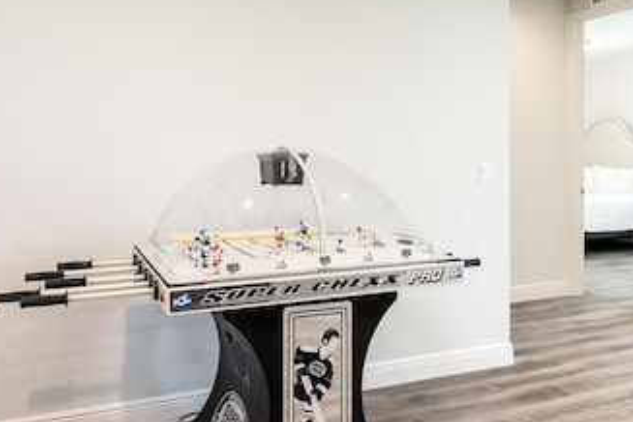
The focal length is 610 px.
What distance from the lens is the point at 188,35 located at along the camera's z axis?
2.66m

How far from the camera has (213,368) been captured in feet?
9.25

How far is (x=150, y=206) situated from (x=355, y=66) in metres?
1.20

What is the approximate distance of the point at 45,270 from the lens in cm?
251

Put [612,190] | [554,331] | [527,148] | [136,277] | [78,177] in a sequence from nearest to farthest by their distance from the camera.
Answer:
[136,277] < [78,177] < [554,331] < [527,148] < [612,190]

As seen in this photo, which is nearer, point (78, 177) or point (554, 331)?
point (78, 177)

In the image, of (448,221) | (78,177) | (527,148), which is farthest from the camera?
(527,148)

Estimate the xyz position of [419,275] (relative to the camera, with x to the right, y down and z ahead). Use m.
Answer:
(0.33, 0.21, 2.00)

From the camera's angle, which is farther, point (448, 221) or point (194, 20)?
point (448, 221)

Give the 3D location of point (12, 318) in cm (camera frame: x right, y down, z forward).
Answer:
(-122, 43, 247)

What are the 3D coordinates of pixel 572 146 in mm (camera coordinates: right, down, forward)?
(2087, -538, 4939)

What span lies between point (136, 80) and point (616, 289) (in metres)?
4.55

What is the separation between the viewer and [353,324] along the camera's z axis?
2.05m

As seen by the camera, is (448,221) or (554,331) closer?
(448,221)

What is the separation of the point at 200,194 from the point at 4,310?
93 cm

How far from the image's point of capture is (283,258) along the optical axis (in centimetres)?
200

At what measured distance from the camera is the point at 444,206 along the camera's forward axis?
10.6ft

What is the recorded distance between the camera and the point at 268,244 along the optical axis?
7.47ft

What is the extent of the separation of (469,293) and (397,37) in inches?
56.1

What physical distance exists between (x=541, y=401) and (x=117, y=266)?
2081mm

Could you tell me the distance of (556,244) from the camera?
4992mm

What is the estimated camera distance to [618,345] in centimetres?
382

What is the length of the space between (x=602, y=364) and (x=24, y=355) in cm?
297
